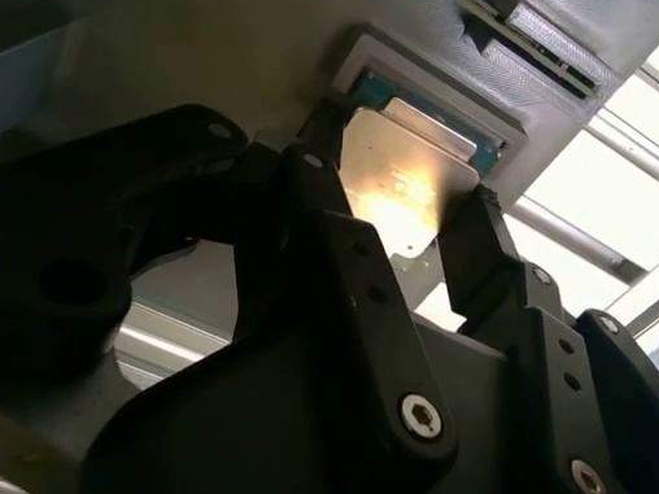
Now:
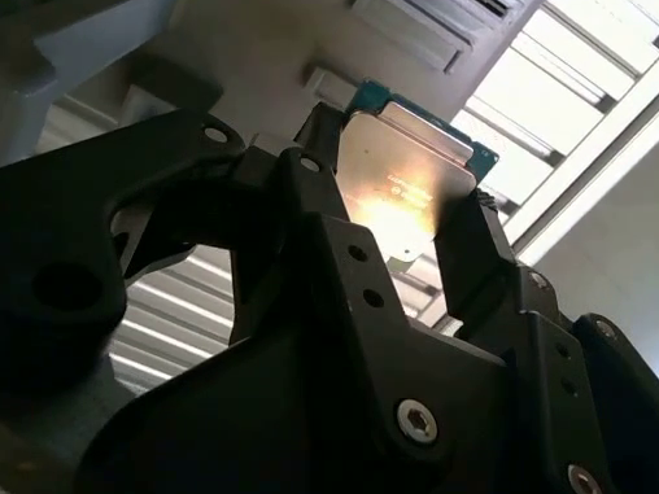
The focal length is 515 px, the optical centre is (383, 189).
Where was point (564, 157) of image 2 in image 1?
[646, 271]
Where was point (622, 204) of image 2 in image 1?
hidden
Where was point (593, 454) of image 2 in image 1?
on the gripper
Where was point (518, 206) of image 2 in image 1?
hidden
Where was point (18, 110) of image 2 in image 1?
out of view
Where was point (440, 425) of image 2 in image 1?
on the gripper
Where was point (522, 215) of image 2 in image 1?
hidden
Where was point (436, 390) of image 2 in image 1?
on the gripper
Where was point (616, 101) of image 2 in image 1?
out of view
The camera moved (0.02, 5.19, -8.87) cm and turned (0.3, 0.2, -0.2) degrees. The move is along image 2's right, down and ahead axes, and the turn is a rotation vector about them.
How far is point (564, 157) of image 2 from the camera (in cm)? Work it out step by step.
Match in image 1: (646, 271)
Lens distortion: small
Corrected for the turn = (646, 271) rotated by (-0.3, -0.2, 0.2) degrees = (644, 275)
Parallax in y = 275 - 157 = 118 px
Pixels from centre = 275 - 189 = 86 px
Depth = (focal length * move down - pixels from centre * move ahead) / parallax = (515 * 5.19 - 86 * (-8.87)) / 118 = (2672.85 - (-762.82)) / 118 = 3435.67 / 118 = 29.1 cm
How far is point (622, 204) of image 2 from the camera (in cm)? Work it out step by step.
Match in image 1: hidden, so can't triangulate
Depth by eye ≈ 129.4 cm
